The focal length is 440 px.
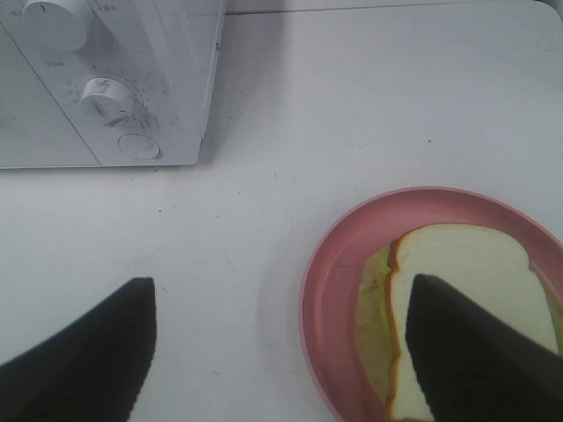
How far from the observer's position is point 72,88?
0.330 metres

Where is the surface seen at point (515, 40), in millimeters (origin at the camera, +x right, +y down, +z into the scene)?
(263, -173, 499)

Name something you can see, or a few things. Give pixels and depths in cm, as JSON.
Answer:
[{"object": "round pink plate", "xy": [318, 290], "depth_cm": 34.4}]

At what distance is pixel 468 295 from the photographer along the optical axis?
0.297 m

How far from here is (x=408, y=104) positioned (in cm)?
45.7

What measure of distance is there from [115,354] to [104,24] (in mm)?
248

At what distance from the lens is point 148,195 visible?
0.415 m

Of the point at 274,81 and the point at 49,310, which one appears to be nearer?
the point at 49,310

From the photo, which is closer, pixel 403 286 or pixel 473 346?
pixel 473 346

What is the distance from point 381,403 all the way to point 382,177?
19.3 cm

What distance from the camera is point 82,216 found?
40.8 cm

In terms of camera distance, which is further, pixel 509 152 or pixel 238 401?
pixel 509 152

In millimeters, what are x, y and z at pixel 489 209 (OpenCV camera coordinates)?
(167, 13, 356)

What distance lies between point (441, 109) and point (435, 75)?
0.049 metres

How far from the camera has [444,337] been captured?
0.099 m

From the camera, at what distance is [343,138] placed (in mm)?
437

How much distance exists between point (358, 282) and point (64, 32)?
0.884 feet

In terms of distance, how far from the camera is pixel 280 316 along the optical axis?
1.135ft
